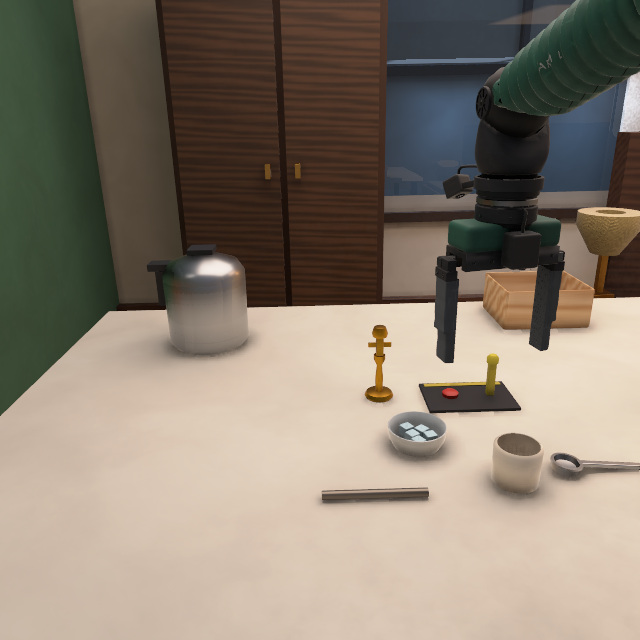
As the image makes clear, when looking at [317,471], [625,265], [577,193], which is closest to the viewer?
[317,471]

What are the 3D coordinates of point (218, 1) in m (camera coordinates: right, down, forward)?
(-0.532, -1.669, 2.884)

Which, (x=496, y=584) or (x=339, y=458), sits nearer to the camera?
(x=496, y=584)

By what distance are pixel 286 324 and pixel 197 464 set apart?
753mm

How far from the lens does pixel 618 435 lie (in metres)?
1.097

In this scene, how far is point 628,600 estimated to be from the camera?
72.6 cm

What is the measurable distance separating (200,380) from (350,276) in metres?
2.139

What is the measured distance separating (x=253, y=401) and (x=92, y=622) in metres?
0.604

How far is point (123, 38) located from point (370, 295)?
7.580 ft

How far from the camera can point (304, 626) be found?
0.700 meters

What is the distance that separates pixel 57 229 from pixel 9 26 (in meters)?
1.041

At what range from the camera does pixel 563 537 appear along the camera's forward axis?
0.837m

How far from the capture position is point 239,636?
0.688 metres

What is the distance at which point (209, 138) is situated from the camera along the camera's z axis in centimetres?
311.7

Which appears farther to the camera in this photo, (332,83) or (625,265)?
(332,83)

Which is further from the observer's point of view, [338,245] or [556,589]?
[338,245]

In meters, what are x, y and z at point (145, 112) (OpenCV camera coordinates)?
(-1.181, -1.404, 3.724)

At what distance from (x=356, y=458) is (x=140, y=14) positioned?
3544 mm

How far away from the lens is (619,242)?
91.60 inches

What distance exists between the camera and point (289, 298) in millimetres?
3536

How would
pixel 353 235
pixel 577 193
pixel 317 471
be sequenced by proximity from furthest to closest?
pixel 577 193 → pixel 353 235 → pixel 317 471

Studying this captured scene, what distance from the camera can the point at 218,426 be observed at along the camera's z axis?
116.2cm

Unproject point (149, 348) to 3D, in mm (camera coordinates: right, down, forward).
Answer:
(-487, 81, 1572)
